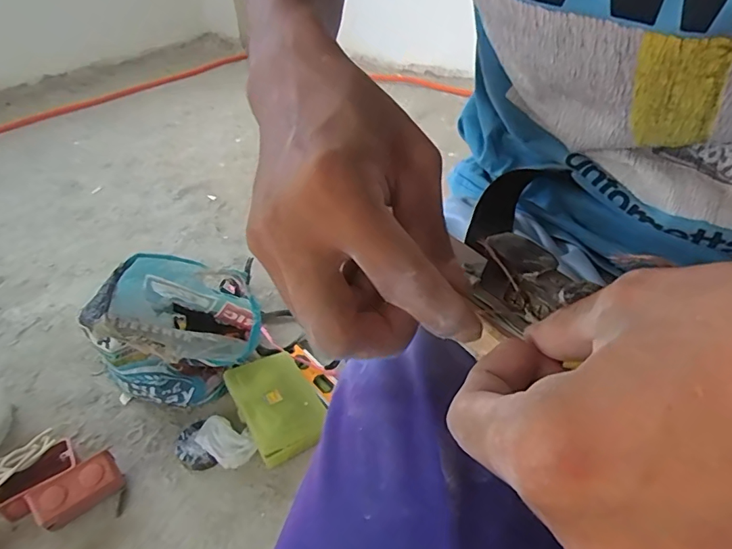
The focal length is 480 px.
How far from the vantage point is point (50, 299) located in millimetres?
994

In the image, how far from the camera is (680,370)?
0.096 m

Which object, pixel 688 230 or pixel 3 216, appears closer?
pixel 688 230

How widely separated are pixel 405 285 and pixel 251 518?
60.1 centimetres

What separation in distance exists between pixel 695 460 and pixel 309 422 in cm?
65.0

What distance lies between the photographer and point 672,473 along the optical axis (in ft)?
0.300

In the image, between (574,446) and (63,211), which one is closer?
(574,446)

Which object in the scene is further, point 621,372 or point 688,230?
point 688,230

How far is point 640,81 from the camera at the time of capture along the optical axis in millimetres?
180

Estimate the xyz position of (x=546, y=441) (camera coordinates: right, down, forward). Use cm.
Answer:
(3.8, 3.6, 10.2)

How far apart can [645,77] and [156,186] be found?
4.658ft

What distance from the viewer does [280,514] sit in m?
0.647

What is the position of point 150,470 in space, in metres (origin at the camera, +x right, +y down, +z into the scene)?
(-0.313, 0.285, 0.696)

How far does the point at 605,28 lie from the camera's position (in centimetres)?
16.9

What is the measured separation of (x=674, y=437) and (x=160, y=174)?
5.195 feet

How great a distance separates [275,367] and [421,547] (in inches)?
25.81

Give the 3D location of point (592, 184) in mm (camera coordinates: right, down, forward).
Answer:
(121, -48, 256)

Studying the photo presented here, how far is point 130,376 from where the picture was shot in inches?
26.69

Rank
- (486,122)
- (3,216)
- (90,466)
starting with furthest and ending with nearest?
(3,216), (90,466), (486,122)

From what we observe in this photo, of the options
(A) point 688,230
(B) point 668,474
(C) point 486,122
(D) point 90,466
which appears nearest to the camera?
(B) point 668,474

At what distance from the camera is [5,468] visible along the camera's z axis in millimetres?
642

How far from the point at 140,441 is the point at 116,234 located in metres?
0.644

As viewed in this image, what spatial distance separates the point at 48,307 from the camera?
38.41 inches
